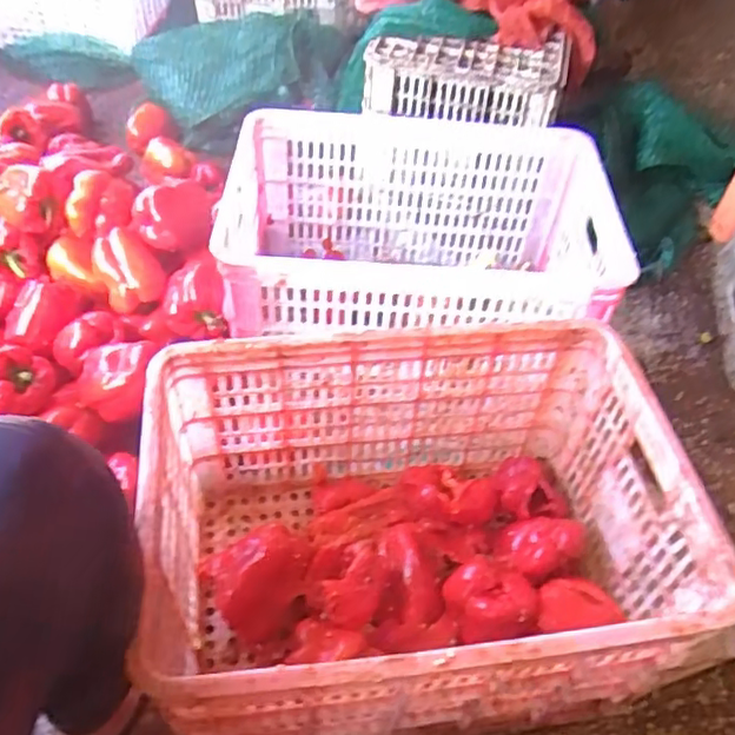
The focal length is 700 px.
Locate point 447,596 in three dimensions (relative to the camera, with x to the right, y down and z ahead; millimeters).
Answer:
(89, 257, 782)

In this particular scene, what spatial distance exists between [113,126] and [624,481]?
1.290 metres

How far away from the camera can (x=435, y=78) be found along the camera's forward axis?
120.7cm

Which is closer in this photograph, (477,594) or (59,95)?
(477,594)

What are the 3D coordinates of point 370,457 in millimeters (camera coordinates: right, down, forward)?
(4, 119, 922)

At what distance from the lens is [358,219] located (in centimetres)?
118.3

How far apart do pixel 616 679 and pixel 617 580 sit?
0.125 m

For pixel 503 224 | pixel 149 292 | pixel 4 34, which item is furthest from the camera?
pixel 4 34

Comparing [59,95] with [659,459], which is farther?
[59,95]

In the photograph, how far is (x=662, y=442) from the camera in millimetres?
707

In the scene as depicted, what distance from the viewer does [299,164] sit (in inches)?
43.50

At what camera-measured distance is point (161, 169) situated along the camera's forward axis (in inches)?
52.95

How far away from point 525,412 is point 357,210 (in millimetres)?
476

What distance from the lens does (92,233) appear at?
1010 mm

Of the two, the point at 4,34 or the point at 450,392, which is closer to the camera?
the point at 450,392

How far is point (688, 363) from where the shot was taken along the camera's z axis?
1.146m

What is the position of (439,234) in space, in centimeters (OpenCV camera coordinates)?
(12.4, -22.7, 119.3)

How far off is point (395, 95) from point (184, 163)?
0.412 m

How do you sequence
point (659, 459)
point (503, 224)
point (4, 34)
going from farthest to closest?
point (4, 34)
point (503, 224)
point (659, 459)

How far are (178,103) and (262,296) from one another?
72.7 cm

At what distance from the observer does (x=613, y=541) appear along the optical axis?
2.578ft

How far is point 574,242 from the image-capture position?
3.859ft

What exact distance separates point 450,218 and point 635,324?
374 mm
